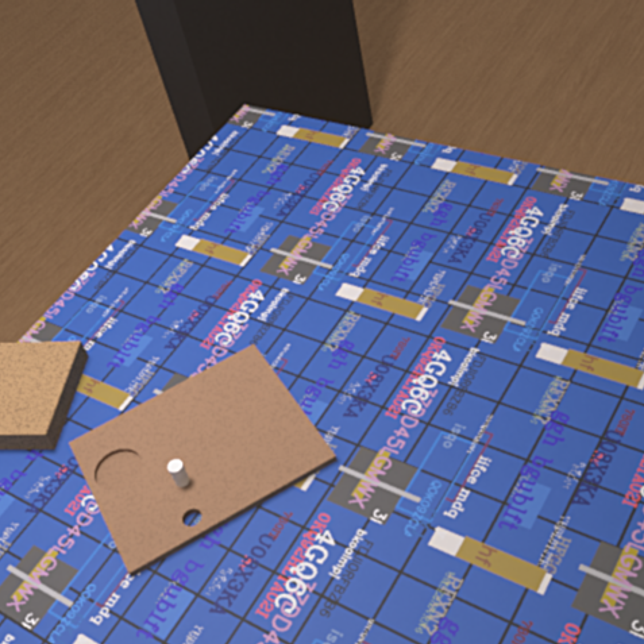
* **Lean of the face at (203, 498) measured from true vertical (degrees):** 90
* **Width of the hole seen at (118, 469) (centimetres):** 5
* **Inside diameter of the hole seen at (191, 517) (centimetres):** 2
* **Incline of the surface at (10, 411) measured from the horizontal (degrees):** 0
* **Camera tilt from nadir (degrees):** 44
